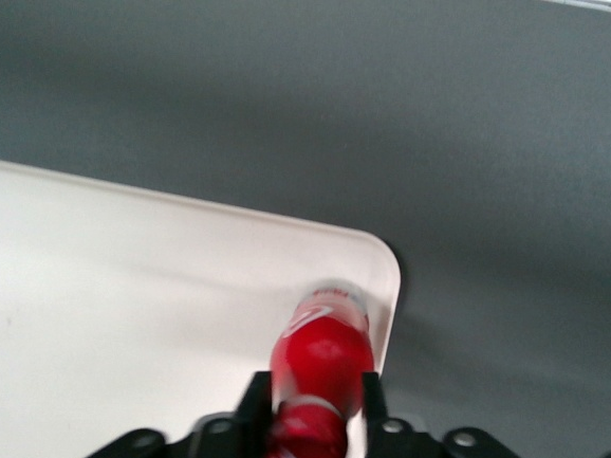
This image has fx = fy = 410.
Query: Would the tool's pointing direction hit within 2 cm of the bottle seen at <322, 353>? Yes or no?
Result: yes
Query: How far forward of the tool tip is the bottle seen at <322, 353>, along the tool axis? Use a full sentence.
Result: Counting only the direction the gripper points, the bottle seen at <322, 353> is ahead of the jaw tips by 1.0 in.
